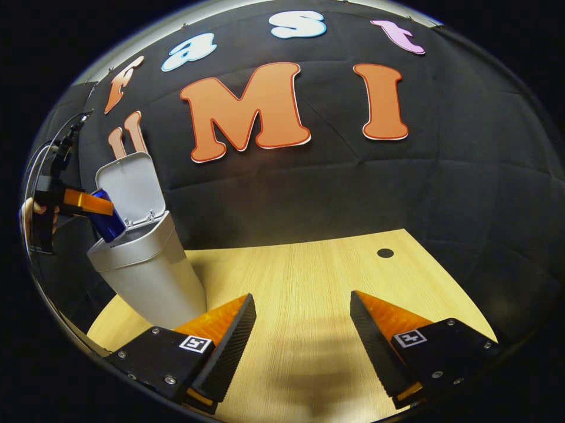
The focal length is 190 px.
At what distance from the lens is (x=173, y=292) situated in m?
0.325

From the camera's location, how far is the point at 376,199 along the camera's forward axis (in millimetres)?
580

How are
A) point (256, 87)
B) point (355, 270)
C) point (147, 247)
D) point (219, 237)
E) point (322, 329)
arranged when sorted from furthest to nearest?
point (219, 237) > point (355, 270) > point (256, 87) > point (322, 329) > point (147, 247)

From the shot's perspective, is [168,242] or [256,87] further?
[256,87]

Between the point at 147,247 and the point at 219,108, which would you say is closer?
the point at 147,247

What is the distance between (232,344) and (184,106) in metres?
0.650

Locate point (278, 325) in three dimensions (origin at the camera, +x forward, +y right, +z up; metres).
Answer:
(0.373, -0.014, -0.304)

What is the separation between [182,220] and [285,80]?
615 mm

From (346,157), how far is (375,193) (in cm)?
17.5

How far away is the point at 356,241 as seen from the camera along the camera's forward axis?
2.105 ft

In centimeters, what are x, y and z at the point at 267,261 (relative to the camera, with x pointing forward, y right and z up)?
(62.1, -5.2, -19.0)

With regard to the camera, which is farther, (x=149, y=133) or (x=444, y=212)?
(x=444, y=212)

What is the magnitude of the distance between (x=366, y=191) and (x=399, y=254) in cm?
26.4

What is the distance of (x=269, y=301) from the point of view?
0.455m

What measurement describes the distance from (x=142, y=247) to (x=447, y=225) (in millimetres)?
1013

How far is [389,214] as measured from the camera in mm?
608

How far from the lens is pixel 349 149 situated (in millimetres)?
503

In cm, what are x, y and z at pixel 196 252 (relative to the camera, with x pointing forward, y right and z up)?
(71.9, -36.1, -19.3)

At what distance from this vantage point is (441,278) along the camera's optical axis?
1.211ft

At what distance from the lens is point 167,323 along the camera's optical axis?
322 millimetres

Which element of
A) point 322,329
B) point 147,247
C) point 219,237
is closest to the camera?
point 147,247

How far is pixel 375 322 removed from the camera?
0.084 meters

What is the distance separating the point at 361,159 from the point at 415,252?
0.396 meters
